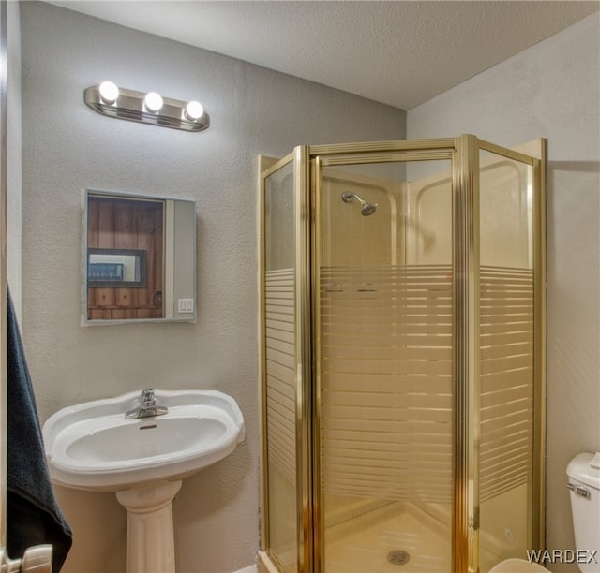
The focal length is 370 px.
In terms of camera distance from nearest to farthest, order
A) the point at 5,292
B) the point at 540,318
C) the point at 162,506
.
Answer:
the point at 5,292, the point at 162,506, the point at 540,318

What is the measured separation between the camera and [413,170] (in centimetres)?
148

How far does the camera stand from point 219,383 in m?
1.75

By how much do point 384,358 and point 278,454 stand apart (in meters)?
0.71

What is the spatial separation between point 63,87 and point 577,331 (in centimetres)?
231

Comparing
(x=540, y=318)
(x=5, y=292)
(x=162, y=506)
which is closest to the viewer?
(x=5, y=292)

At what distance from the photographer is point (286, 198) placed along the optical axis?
1.67m

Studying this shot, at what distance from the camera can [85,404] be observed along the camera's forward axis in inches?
58.0

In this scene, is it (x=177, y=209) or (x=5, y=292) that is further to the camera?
(x=177, y=209)

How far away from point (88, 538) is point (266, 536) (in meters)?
0.79

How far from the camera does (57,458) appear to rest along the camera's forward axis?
120cm

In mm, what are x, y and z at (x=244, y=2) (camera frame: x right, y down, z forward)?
(-215, -1097, 1434)

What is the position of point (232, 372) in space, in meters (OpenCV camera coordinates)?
(-0.33, 0.41, 1.79)

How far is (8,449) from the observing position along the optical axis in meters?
0.63

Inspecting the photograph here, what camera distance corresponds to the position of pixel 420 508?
4.95 ft

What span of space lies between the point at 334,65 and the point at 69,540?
2041 millimetres

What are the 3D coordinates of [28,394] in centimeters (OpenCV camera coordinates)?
(-49, 20, 68)

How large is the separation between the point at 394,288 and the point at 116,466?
114cm

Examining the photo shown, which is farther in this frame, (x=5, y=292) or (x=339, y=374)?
(x=339, y=374)

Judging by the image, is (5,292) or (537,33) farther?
(537,33)

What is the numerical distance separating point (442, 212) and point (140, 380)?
4.72ft

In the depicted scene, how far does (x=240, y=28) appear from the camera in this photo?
1578mm

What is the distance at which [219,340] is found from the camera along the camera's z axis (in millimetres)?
1755
